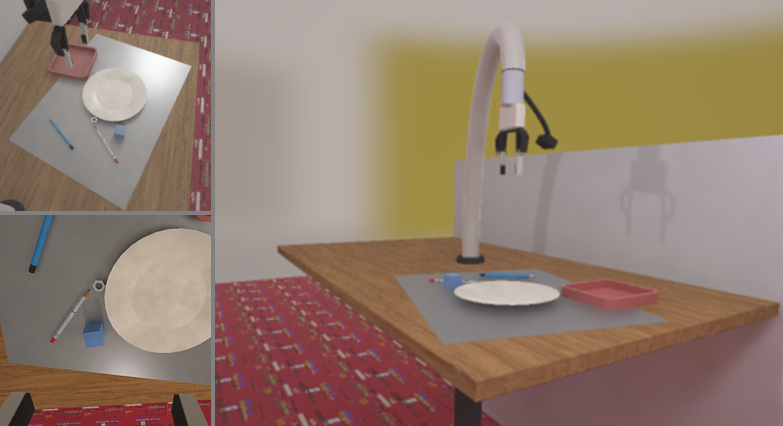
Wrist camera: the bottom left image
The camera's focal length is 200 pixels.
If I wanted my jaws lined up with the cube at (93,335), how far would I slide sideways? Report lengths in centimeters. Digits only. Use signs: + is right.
-4.1

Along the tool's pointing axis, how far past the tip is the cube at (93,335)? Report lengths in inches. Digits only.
9.5

